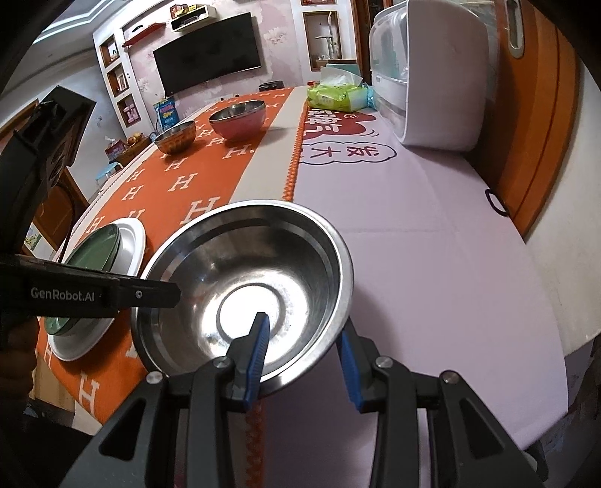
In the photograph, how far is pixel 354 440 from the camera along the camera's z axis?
107 millimetres

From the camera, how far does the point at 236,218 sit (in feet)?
0.594

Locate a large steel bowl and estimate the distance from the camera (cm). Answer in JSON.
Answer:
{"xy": [244, 285], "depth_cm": 18.4}

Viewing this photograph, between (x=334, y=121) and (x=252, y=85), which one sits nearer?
(x=334, y=121)

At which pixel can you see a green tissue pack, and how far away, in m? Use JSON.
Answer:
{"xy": [334, 95], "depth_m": 0.453}

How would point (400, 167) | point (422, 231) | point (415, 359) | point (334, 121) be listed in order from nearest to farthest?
point (415, 359), point (422, 231), point (400, 167), point (334, 121)

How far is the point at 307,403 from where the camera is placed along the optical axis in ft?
0.416

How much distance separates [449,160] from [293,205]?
0.302m

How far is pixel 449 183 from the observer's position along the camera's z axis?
9.99 inches

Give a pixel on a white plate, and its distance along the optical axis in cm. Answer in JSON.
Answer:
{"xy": [131, 244], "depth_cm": 23.6}

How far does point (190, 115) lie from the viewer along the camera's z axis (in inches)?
30.55

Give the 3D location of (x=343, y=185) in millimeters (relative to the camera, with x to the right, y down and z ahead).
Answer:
(50, -89, 266)

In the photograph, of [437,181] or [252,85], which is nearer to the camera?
[437,181]

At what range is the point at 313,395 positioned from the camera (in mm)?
130

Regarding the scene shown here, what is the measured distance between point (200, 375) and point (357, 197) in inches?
9.20

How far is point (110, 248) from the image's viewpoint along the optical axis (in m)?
0.196

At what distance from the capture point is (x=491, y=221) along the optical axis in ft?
0.668

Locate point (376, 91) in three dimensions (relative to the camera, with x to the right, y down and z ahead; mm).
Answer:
(145, -323, 339)

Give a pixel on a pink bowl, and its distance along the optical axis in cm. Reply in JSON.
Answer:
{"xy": [237, 120], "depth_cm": 35.5}

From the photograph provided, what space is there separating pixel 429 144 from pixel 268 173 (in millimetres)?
262

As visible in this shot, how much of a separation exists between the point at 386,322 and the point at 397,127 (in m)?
0.333

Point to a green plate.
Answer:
[101, 240]

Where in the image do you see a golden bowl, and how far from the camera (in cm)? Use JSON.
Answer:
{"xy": [176, 136], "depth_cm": 39.7}
